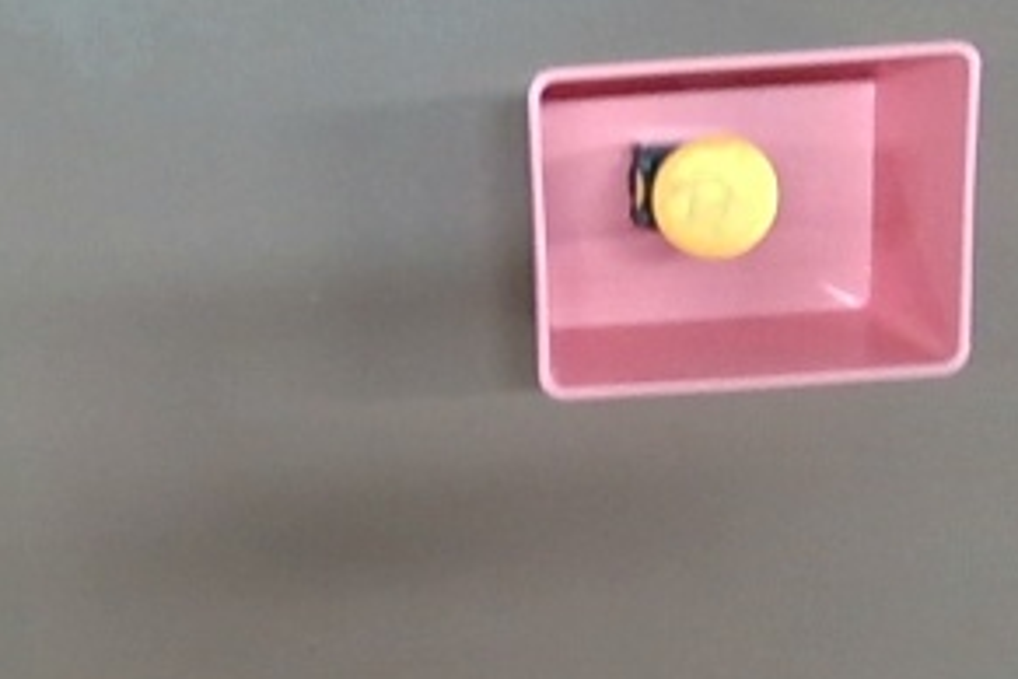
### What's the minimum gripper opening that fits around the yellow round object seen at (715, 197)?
0.040 m

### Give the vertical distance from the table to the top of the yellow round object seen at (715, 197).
0.082 m

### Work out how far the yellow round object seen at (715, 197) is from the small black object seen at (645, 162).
0.056 m

